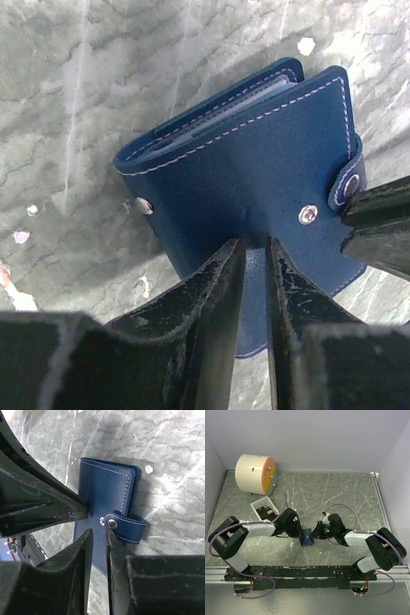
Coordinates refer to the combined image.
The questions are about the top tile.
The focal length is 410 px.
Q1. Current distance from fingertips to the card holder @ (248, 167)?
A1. About 3.3 centimetres

